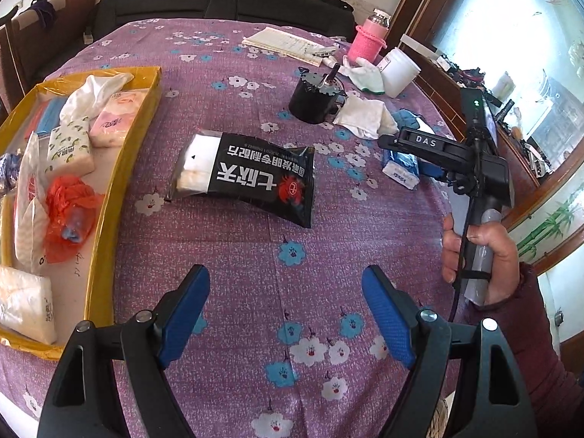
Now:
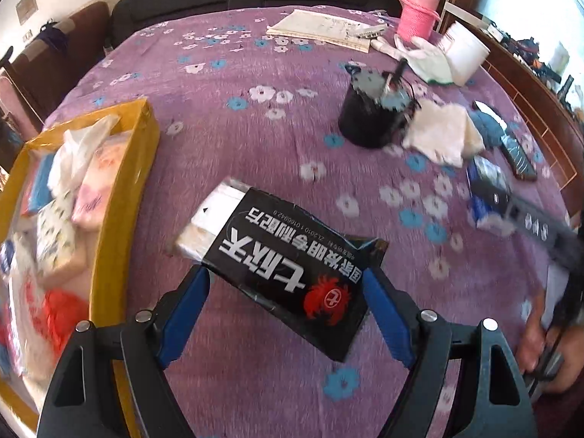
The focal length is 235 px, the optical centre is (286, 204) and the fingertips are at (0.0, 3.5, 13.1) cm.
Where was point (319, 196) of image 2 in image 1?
[272, 140]
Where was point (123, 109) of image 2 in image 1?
[138, 71]
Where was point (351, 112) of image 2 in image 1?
[298, 97]
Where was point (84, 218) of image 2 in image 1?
[102, 132]
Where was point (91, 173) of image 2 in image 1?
[110, 106]
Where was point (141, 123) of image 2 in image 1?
[156, 80]
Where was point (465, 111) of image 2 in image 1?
[383, 104]
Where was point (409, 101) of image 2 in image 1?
[338, 92]
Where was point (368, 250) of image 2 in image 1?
[304, 155]
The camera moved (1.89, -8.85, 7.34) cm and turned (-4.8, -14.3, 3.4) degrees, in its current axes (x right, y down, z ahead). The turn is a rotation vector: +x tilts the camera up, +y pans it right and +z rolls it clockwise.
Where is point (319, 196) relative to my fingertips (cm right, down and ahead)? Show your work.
Same point in image 1: (272, 140)
Lens distortion: small
With the camera's turn undone = (272, 140) rotated by (4.8, 14.3, -3.4) degrees = (327, 116)
Disparity in y = 116 - 196 = -80 px
Pixels from centre = 116 - 204 = -88 px
Depth = (focal length · move down - pixels from centre · move ahead) / disparity = (235 · (-8.85) - (-88) · 7.34) / (-80) = (-2079.75 - (-645.92)) / (-80) = -1433.83 / (-80) = 17.9 cm
Right of the camera = (x - centre x) · depth / focal length = (319 - 286) · 17.9 / 235 = 2.5 cm
Down from the camera = (y - centre y) · depth / focal length = (196 - 204) · 17.9 / 235 = -0.6 cm
From the fingertips = (right, down, depth) - fingertips = (2.5, -0.6, 17.9) - (0.0, 3.5, 13.1) = (2.5, -4.1, 4.8) cm
Between the fingers? no
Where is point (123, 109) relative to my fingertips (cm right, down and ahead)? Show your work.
Same point in image 1: (138, 71)
Lens distortion: too large to triangulate
Depth by eye ≈ 18.0 cm
Right of the camera ≈ -16.3 cm
Down from the camera ≈ -9.5 cm
From the fingertips = (right, down, depth) - fingertips = (-16.3, -9.5, 18.0) - (0.0, 3.5, 13.1) = (-16.3, -13.0, 4.9) cm
Between the fingers? no
